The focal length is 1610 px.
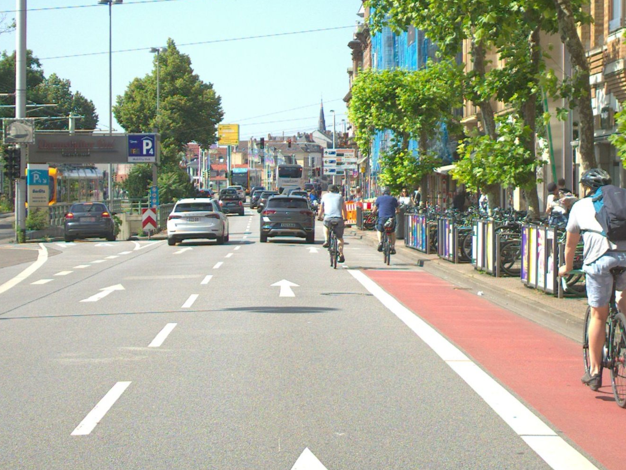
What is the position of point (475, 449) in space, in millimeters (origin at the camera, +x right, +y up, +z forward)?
(1001, -1306, 9930)

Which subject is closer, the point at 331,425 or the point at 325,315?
the point at 331,425

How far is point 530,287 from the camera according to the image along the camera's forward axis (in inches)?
1006

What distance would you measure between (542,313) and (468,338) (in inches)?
176

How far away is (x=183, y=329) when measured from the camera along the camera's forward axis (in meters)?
18.5

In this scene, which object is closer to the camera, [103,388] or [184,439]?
[184,439]

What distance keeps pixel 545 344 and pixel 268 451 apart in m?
7.99

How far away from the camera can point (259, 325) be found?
19099 millimetres

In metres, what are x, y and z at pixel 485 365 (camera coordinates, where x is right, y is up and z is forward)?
(1.58, -1.19, 14.83)

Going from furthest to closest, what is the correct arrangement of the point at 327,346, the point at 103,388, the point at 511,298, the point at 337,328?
the point at 511,298 → the point at 337,328 → the point at 327,346 → the point at 103,388

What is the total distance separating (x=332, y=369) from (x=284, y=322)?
505 centimetres

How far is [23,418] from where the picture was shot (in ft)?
36.7

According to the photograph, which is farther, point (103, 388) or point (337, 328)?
point (337, 328)

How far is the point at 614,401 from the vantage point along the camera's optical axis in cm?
1236

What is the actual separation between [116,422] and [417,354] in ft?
17.5

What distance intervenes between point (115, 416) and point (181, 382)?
204 centimetres

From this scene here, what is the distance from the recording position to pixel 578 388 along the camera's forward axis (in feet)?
43.3

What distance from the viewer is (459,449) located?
9.83 metres

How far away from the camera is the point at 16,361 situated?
50.2ft

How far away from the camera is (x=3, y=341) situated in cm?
1751

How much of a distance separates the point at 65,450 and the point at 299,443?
144cm

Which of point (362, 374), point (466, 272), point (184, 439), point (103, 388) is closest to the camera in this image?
point (184, 439)

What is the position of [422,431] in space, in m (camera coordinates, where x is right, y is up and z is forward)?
(0.71, -1.27, 10.52)
